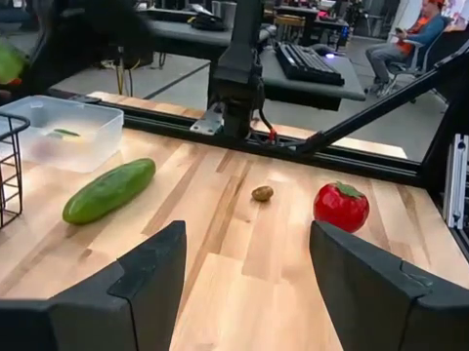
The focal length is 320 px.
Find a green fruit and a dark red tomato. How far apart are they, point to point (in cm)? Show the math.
Green fruit: at (116, 186), depth ≈ 41.2 cm
Dark red tomato: at (340, 204), depth ≈ 39.0 cm
Gap in the image plane ≈ 28.4 cm
Depth gap = 41.2 − 39.0 = 2.2 cm
Straight-line distance = √(gap in the image plane² + depth gap²) = √(28.4² + 2.2²) = 28.5 cm
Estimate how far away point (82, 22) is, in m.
0.254
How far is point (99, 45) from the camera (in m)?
0.271
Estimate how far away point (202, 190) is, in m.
0.483
